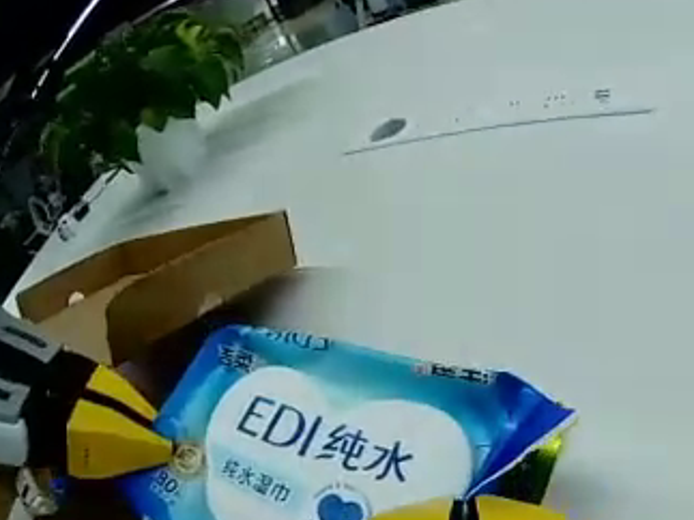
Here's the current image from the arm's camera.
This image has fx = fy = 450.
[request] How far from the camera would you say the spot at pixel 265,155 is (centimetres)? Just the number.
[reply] 59.0
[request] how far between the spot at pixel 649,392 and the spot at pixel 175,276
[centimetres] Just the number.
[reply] 23.8
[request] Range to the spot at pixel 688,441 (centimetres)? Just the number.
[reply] 12.6
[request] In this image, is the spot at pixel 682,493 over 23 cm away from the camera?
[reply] no
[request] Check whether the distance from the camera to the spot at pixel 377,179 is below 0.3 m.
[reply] no
